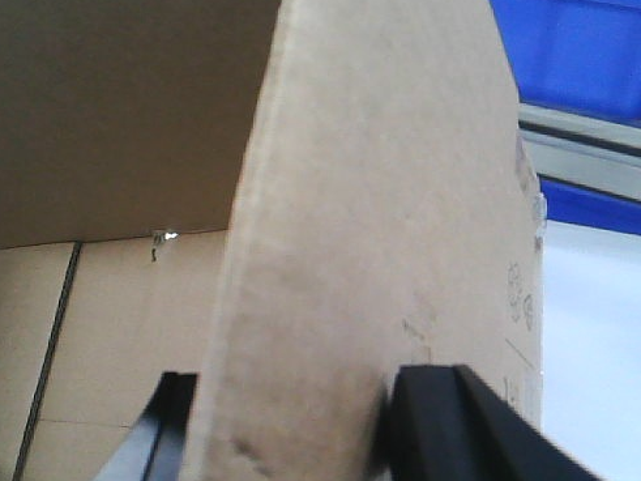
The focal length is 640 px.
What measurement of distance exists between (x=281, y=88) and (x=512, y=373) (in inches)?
6.48

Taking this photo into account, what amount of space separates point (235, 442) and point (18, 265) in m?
0.395

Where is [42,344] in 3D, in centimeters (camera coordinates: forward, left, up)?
(39.9, 17.3, -6.5)

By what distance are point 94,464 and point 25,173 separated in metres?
0.162

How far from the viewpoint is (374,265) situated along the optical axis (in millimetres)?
105

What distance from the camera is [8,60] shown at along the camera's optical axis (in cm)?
23.5

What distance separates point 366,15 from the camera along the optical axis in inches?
4.01

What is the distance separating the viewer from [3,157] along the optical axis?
1.071 feet

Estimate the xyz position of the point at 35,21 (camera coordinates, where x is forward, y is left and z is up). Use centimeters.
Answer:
(20.0, 8.9, 6.9)

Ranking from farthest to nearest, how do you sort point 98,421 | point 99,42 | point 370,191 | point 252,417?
point 98,421 > point 99,42 > point 370,191 > point 252,417

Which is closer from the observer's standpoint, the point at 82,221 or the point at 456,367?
the point at 456,367

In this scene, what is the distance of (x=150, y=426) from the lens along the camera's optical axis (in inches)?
3.53

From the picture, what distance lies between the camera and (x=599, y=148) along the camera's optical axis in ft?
2.417

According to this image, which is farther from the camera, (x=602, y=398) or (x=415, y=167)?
(x=602, y=398)

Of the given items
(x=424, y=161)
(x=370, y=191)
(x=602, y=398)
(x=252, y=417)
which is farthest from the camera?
(x=602, y=398)

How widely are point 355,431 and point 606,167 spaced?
2.308 feet

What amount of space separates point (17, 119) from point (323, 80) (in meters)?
0.246

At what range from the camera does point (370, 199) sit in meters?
0.104

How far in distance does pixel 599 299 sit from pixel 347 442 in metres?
0.676

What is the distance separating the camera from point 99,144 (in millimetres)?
290

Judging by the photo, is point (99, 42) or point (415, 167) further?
point (99, 42)

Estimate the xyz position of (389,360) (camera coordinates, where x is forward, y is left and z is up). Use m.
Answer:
(0.111, -0.012, -0.021)

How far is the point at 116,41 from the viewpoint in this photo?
20.4 centimetres
